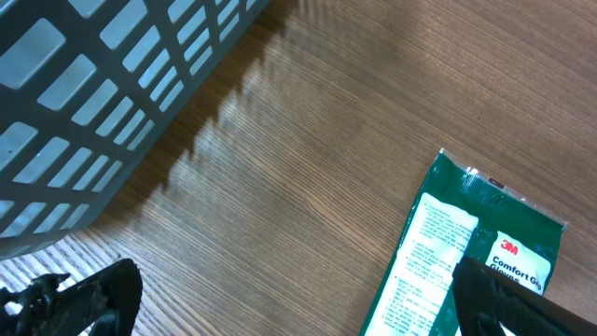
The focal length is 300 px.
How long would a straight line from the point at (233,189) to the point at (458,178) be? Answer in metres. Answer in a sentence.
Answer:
A straight line from the point at (233,189) to the point at (458,178) would be 0.206 meters long.
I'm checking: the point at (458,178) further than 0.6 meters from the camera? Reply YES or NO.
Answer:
NO
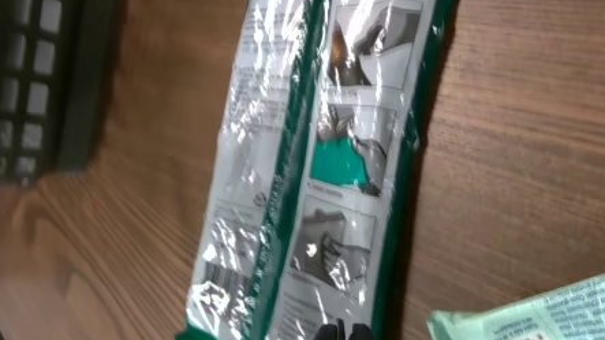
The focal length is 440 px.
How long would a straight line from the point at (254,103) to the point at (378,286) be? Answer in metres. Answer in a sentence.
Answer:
A straight line from the point at (254,103) to the point at (378,286) would be 0.128 meters long.
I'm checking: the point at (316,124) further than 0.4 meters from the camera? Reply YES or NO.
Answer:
NO
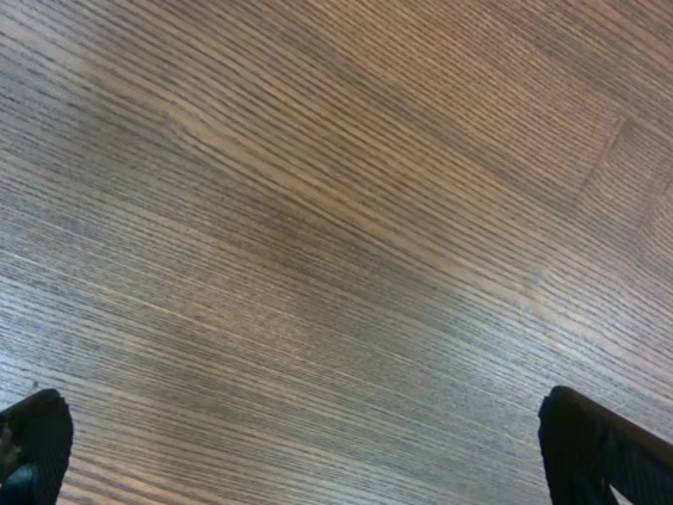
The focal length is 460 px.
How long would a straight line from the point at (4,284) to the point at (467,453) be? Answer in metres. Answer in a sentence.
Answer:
A straight line from the point at (4,284) to the point at (467,453) would be 0.202 meters long.
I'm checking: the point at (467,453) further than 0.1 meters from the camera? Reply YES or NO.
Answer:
YES
